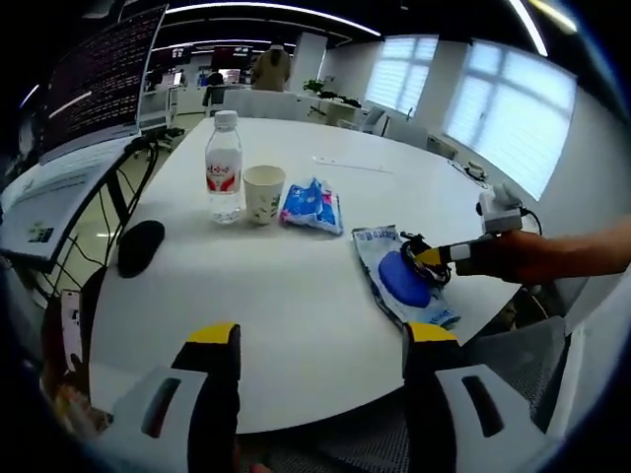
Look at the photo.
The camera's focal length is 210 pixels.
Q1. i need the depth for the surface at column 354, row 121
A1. Along the camera's viewing axis, the surface at column 354, row 121 is 2.997 m out.

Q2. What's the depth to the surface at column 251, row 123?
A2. The surface at column 251, row 123 has a depth from the camera of 0.836 m.

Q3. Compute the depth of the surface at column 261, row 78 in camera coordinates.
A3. In this image, the depth of the surface at column 261, row 78 is roughly 2.011 m.

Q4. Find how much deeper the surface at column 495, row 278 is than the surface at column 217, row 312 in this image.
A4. The surface at column 495, row 278 is farther from the camera than the surface at column 217, row 312 by 0.171 m.

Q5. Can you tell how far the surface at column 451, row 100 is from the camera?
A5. The surface at column 451, row 100 appears at a camera distance of 2.063 m.

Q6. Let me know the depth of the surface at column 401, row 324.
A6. The distance between the lens and the surface at column 401, row 324 is 0.235 m.

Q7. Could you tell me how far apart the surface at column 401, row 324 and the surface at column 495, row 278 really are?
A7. Taking depth into account, the surface at column 401, row 324 and the surface at column 495, row 278 are 0.358 m apart.

